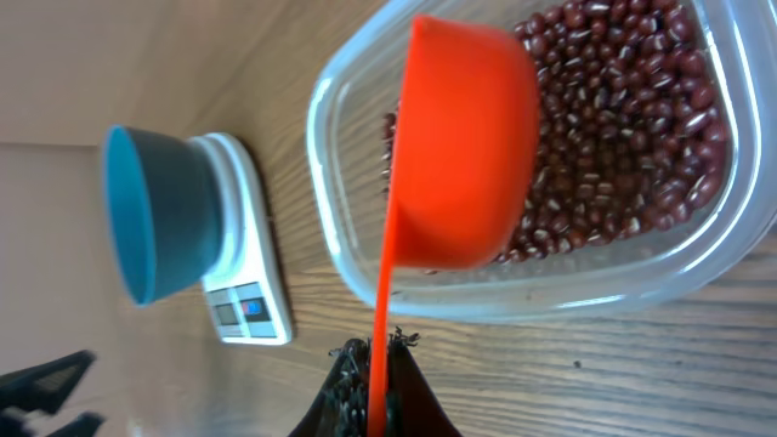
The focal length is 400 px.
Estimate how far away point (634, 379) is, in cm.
16.5
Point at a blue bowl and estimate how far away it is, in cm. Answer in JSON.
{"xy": [163, 202], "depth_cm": 30.6}
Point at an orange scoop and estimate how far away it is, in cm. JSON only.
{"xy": [468, 123], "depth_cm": 9.3}
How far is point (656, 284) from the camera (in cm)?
9.5
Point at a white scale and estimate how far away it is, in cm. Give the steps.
Pixel: (240, 281)
Opposite edges: (210, 133), (255, 343)
Apparent size = sqrt((255 - 210)**2 + (343 - 133)**2) = 215 px
Real size ~ 21.1 cm
Depth = focal length * real size / apparent size = 400 * 21.1 / 215 = 39.3 cm
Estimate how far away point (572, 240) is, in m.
0.146
